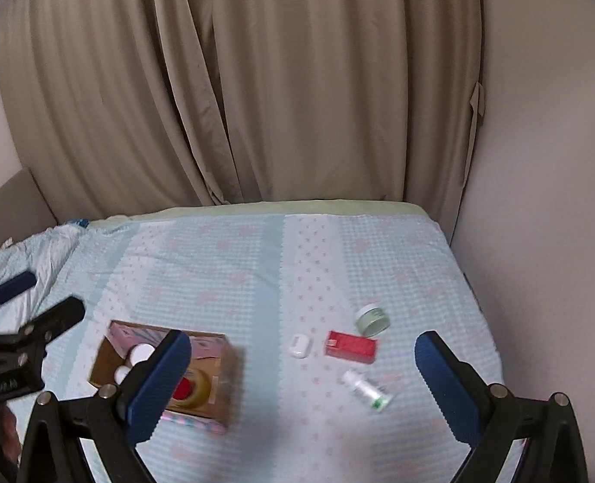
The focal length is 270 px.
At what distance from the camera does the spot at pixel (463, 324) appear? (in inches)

20.3 inches

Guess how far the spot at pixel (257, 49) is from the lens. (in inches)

26.1 inches

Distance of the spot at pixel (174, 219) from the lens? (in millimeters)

902 millimeters

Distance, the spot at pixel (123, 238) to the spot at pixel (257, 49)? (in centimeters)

81.0 centimeters

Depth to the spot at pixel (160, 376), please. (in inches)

3.0 inches

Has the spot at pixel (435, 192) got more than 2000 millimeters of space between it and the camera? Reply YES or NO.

NO

